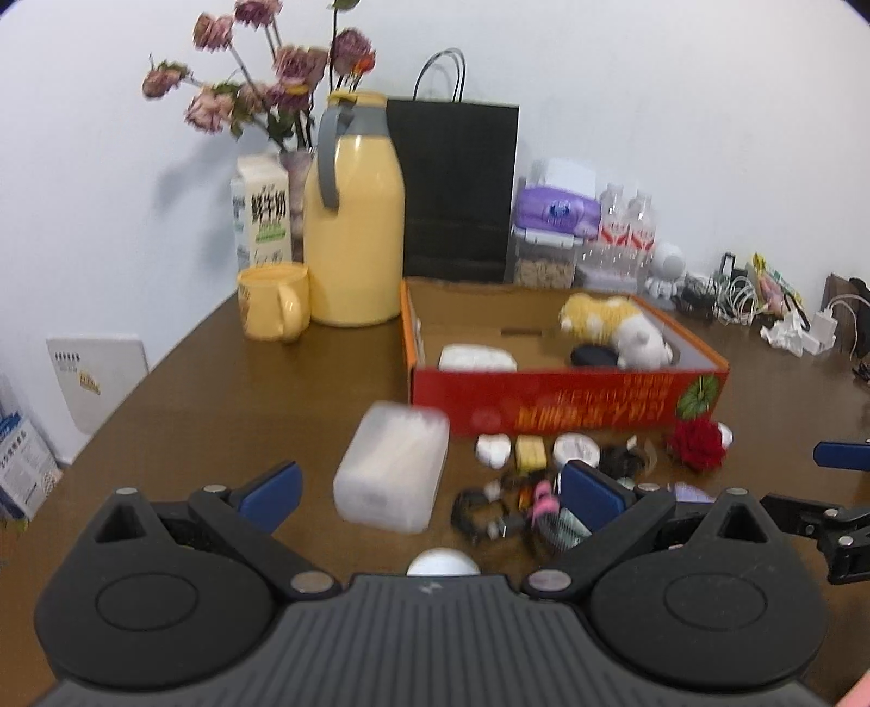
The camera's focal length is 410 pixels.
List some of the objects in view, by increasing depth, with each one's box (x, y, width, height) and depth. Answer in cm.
- white plastic box: [333, 402, 116, 132], 24.3 cm
- red flower: [667, 418, 58, 54], 30.0 cm
- red cardboard box: [401, 278, 328, 158], 31.9 cm
- red flower: [352, 52, 24, 24], 40.1 cm
- yellow and white plush toy: [560, 293, 113, 77], 42.7 cm
- yellow mug: [237, 263, 73, 79], 45.9 cm
- yellow thermos jug: [303, 91, 102, 235], 47.2 cm
- milk carton: [231, 154, 61, 116], 51.3 cm
- flower vase: [280, 148, 34, 114], 54.3 cm
- black paper bag: [387, 99, 132, 183], 57.4 cm
- purple tissue pack: [515, 186, 86, 53], 58.5 cm
- clear plastic water bottle: [598, 183, 30, 89], 68.2 cm
- clear plastic water bottle: [624, 191, 32, 86], 68.6 cm

